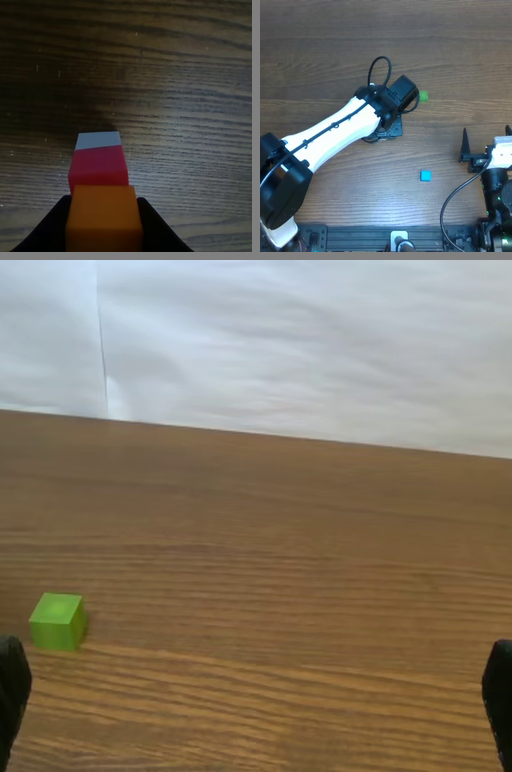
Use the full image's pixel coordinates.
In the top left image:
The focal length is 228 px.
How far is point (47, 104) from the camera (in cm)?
13.9
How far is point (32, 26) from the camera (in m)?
0.126
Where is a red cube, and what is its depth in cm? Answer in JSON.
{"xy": [97, 168], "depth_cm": 10.3}
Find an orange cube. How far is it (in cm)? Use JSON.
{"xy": [103, 223], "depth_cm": 7.8}
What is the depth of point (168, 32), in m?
0.128
